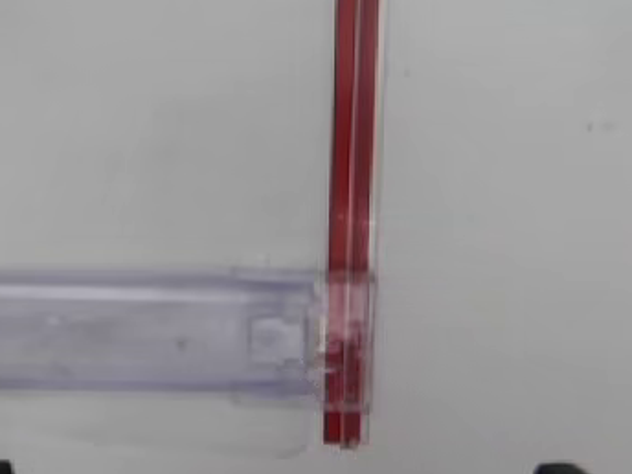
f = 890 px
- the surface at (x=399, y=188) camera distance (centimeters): 22.3
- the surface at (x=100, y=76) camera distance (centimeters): 21.4
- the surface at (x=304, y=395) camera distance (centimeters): 23.8
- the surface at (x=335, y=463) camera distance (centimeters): 24.4
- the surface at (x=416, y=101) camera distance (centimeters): 21.7
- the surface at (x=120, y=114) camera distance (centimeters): 21.7
